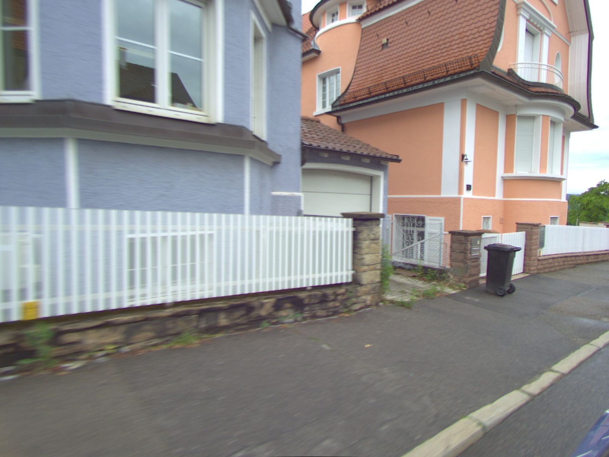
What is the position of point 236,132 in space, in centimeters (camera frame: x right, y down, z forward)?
(-91, -124, 508)

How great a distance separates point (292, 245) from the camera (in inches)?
188

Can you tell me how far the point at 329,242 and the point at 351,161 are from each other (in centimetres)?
353

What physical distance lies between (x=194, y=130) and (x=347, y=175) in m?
4.52

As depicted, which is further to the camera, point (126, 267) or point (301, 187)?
point (301, 187)

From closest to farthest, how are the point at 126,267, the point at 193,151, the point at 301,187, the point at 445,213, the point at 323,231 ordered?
the point at 126,267 → the point at 193,151 → the point at 323,231 → the point at 301,187 → the point at 445,213

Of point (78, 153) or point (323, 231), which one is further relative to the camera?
point (323, 231)

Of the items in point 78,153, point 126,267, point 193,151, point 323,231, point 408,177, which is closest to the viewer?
point 126,267

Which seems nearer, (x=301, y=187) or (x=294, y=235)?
(x=294, y=235)

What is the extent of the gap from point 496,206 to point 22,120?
39.6 ft

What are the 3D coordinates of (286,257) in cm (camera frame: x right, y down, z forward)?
(-22, 35, 475)

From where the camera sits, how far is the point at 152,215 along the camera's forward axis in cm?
370

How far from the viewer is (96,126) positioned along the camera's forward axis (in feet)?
12.8

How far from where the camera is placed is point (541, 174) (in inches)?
477

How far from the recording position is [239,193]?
5149 mm

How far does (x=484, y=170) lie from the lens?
1153cm

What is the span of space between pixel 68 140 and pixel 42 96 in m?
0.53

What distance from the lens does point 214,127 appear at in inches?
193

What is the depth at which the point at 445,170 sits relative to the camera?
1115cm

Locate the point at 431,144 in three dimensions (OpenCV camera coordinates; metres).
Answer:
(3.91, -2.50, 11.51)

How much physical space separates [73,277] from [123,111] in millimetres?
1797

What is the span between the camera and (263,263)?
4543 mm

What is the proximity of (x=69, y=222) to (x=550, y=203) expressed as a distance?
13.7m
